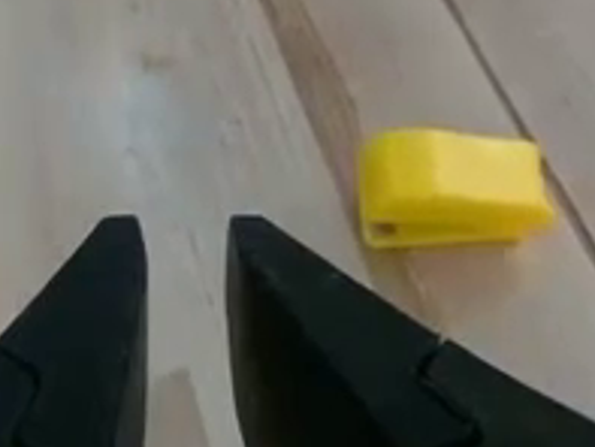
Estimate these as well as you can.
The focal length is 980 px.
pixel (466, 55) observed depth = 250 mm
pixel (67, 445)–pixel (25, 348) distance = 14 mm
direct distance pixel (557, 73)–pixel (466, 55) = 21 mm
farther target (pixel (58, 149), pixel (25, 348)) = pixel (58, 149)
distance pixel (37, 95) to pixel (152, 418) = 98 mm
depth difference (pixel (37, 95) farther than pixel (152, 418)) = 47 mm
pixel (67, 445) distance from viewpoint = 61 mm
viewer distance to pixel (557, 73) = 244 mm
